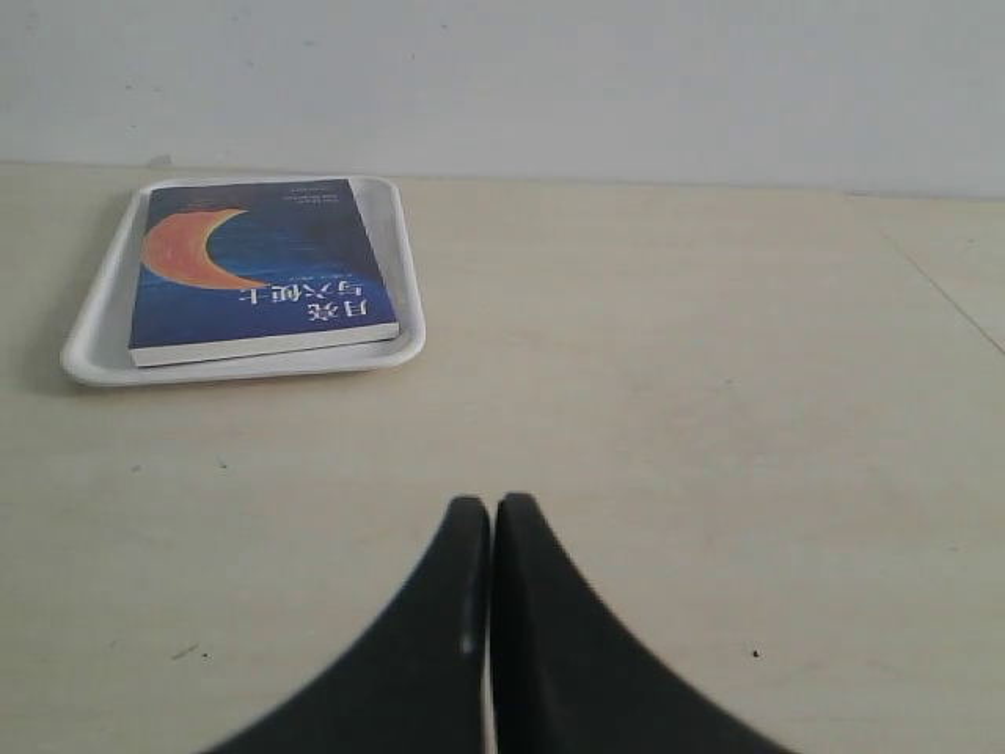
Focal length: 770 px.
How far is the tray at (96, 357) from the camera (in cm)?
47.4
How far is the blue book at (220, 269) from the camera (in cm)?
47.8
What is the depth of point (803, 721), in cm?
28.8
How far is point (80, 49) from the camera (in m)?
0.602
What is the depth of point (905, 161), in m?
0.695
